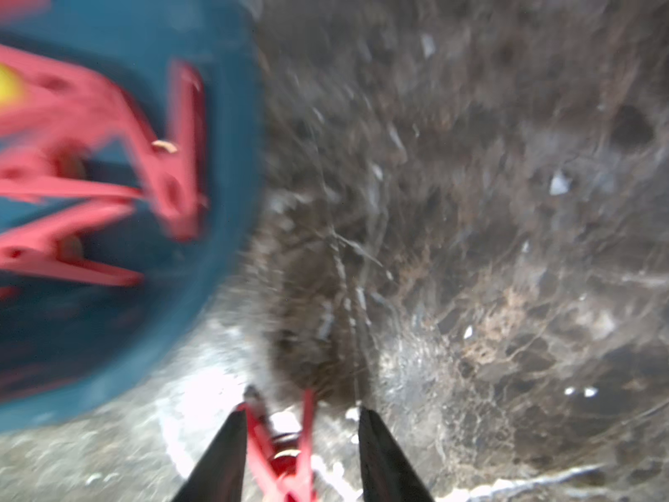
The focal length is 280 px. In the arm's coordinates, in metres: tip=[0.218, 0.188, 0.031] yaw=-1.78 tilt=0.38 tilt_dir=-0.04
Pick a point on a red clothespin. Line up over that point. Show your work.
Red clothespin: at (286, 452)
Where the gripper would land: (306, 381)
Offset right in the image ≈ -0.008 m
Offset up in the image ≈ -0.028 m
Image right, in the arm's axes = (cos(yaw), sin(yaw)) = (cos(-1.78), sin(-1.78)) = (-0.208, -0.978)
Image up, in the arm's axes = (-sin(yaw), cos(yaw)) = (0.978, -0.208)
Move = offset right × image right + offset up × image up = -0.008 × (-0.208, -0.978) + (-0.028) × (0.978, -0.208) = (-0.026, 0.014) m
New position = tip + move = (0.218, 0.188) + (-0.026, 0.014) = (0.192, 0.202) m
Distance to move = √((-0.026)² + 0.014²) = 0.030 m
Lined up already (within 0.02 m)? 0.030 ≥ 0.02, so no
